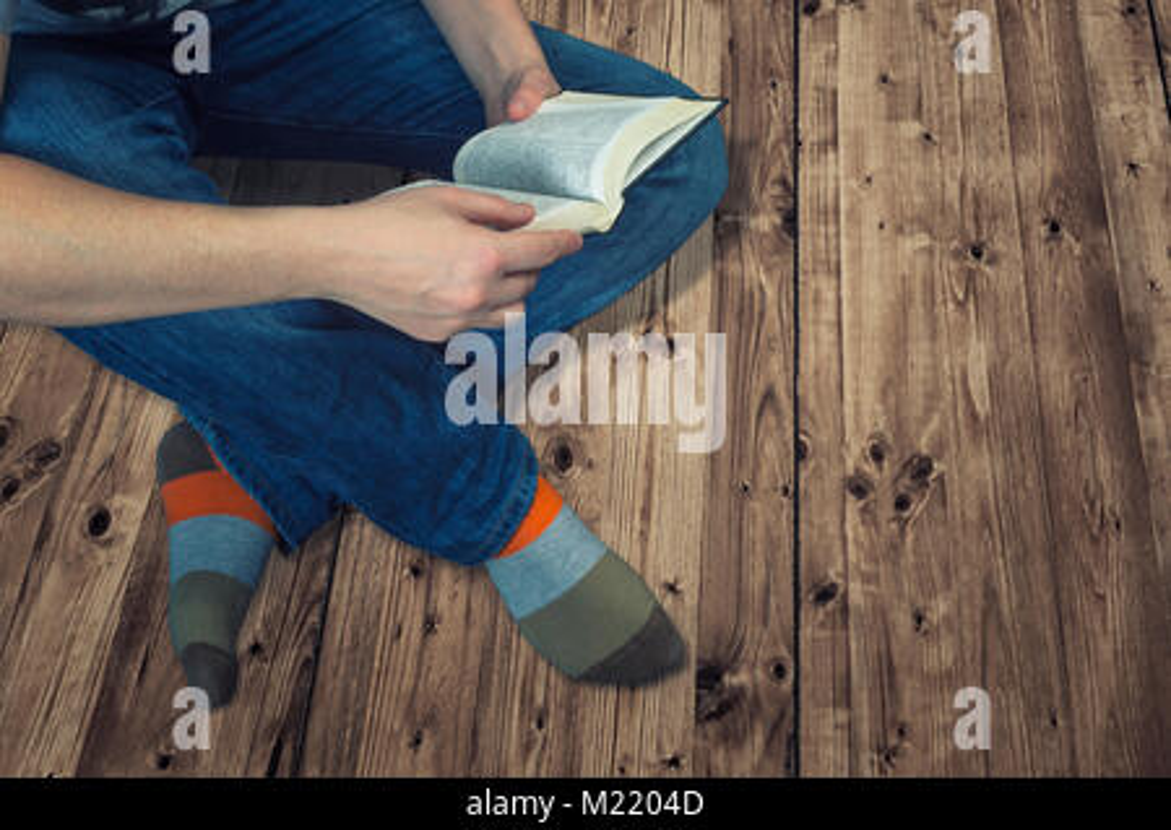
- Please report the distance between the lens and the open book. Report lengths in inches.
- Around 30.6 in.
